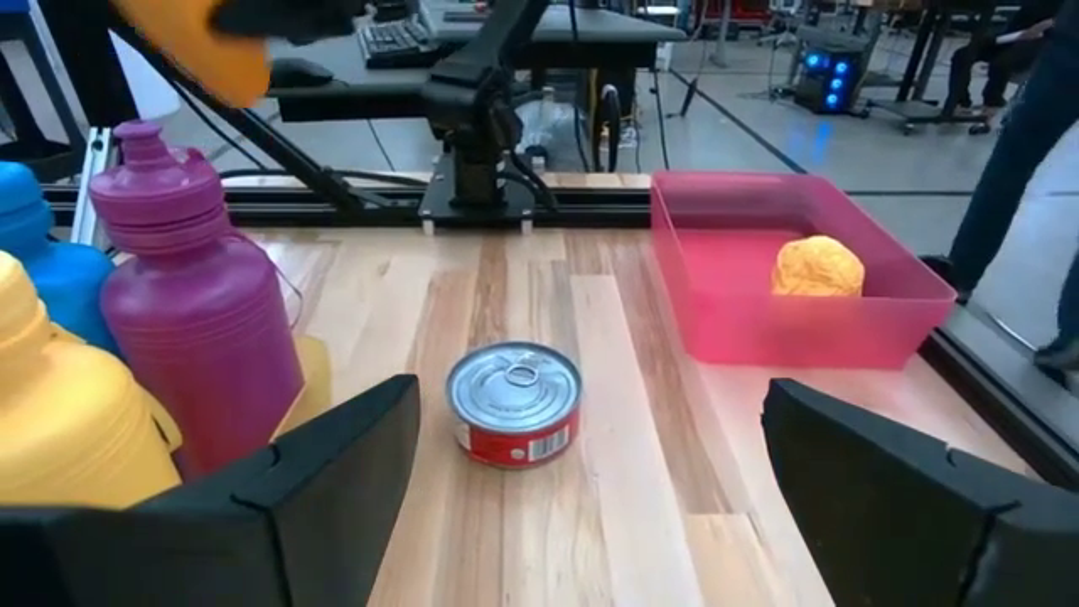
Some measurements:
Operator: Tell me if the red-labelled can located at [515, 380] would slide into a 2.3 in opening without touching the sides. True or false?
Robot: False.
